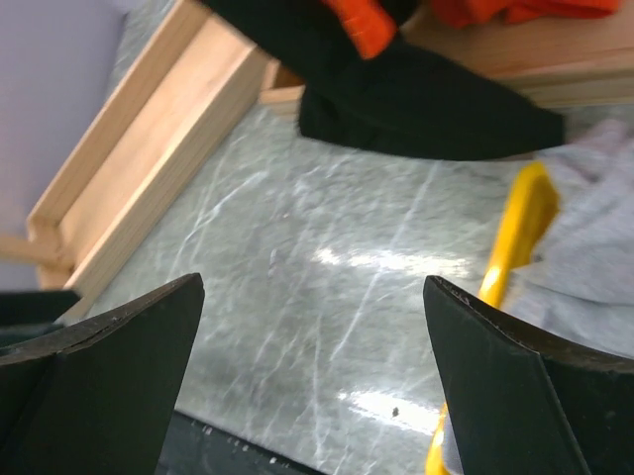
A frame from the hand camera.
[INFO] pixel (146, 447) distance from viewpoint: 104 mm
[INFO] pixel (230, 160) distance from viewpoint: 539 mm
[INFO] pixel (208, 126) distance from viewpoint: 529 mm
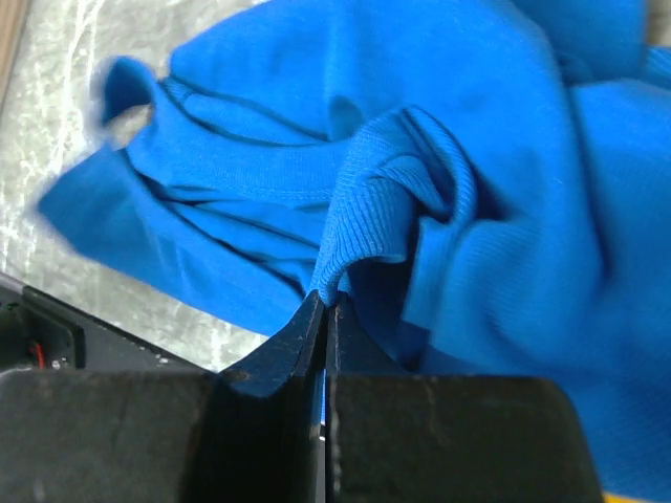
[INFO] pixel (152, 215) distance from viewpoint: 234 mm
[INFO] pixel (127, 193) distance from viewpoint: 252 mm
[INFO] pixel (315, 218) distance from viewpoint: 195 mm
